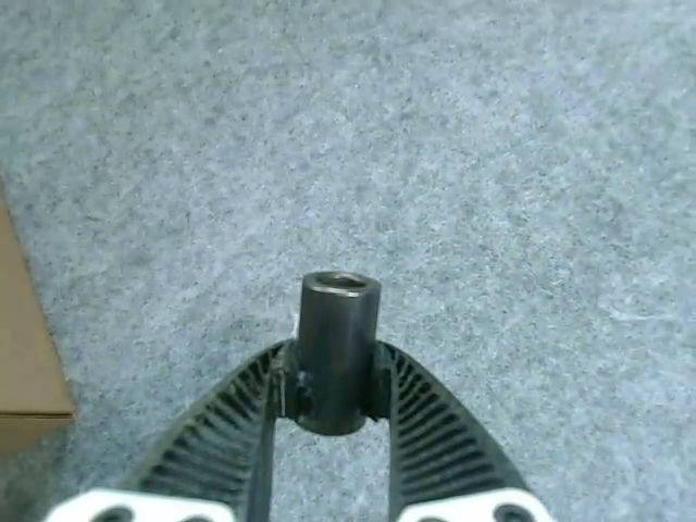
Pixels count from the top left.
Measured in 3D, the distance from the black sleeve located at (338,314) to pixel (417,372) is 2.3 centimetres.
Measured in 3D, the distance from pixel (596,347) to pixel (334,415) is 12.3 centimetres.
Measured in 3D, the distance from pixel (258,92) to pixel (318,16) is 5.4 centimetres.
Measured in 3D, the distance from pixel (501,326) to pixel (634,281) is 5.6 centimetres.
Comparing pixel (634,281) with the black sleeve located at (338,314), the nearer to the camera is the black sleeve located at (338,314).
Along the camera's viewing axis, pixel (417,372) is 11.3 centimetres out.
The distance from the camera to pixel (501,326) exceeds that to pixel (334,415) by 8.0 centimetres.
In this image, the depth of pixel (596,347) is roughly 19.3 centimetres.
